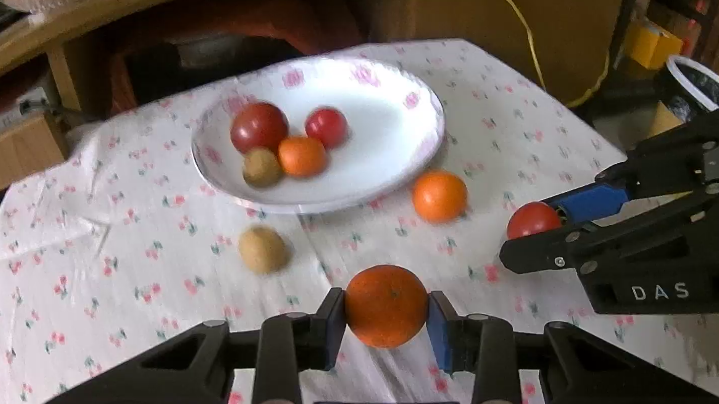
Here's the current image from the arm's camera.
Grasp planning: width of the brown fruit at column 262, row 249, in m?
It's about 0.03 m across.

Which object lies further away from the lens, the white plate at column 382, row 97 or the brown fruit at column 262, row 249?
That's the white plate.

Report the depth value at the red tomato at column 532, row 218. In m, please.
I'd estimate 0.18 m.

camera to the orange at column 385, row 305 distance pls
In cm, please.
It's roughly 14 cm from the lens.

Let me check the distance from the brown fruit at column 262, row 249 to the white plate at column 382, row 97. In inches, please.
I get 7 in.

